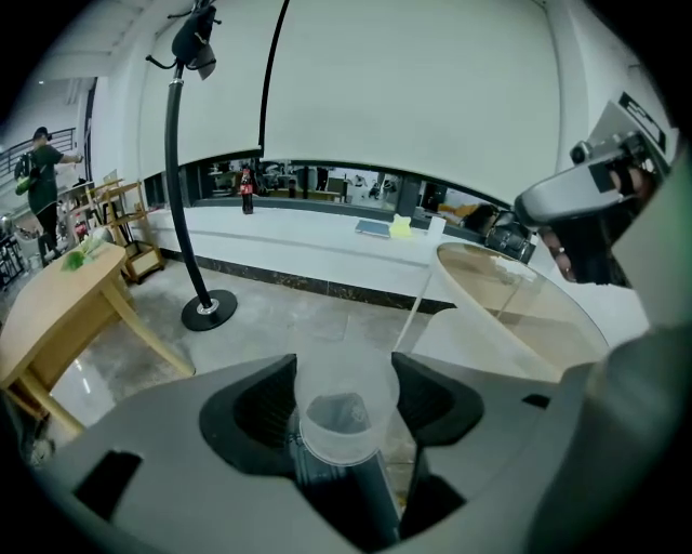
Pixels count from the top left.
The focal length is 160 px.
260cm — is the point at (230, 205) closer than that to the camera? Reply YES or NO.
YES
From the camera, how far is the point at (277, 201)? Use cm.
98.0cm
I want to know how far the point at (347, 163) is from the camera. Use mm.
760mm
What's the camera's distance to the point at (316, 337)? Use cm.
67.5cm
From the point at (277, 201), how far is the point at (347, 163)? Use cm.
51.9cm
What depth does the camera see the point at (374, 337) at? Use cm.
70.5cm
